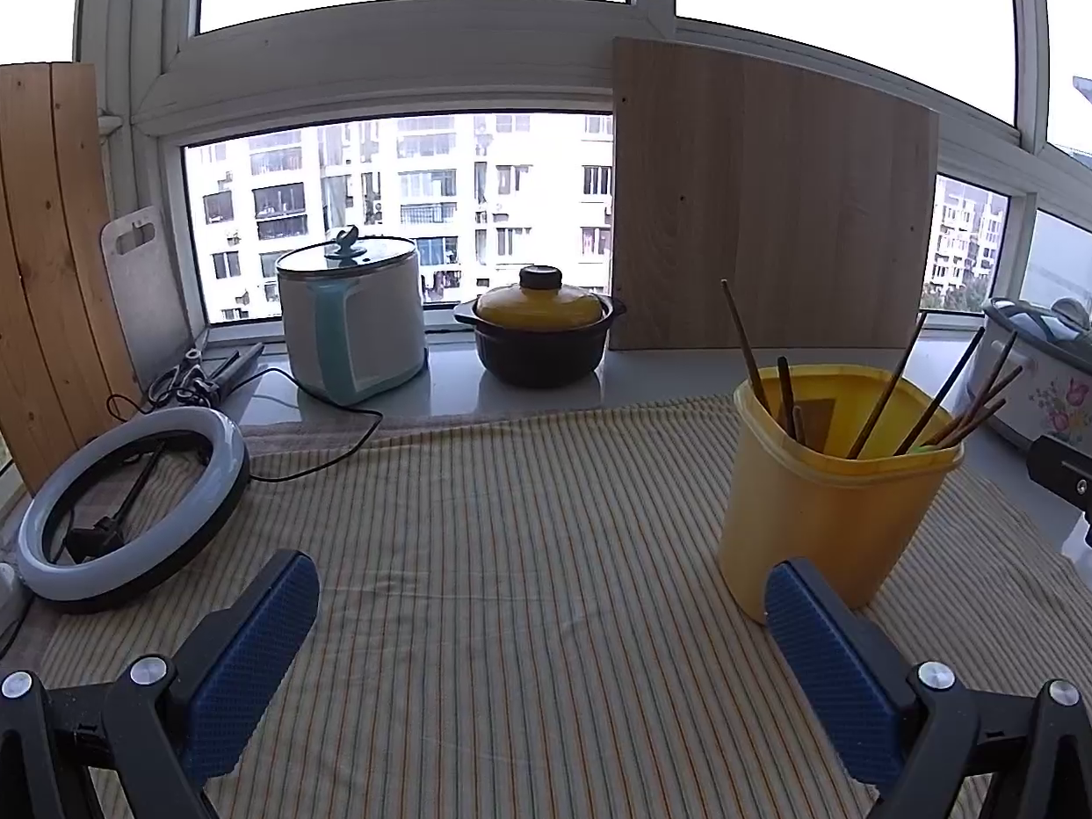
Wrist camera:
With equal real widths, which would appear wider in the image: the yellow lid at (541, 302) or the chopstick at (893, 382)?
The chopstick.
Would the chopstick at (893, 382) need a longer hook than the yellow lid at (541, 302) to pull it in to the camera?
No.
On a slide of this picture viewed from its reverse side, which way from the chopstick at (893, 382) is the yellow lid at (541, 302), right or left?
Right.
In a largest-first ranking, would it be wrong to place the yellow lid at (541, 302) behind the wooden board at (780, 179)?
No.
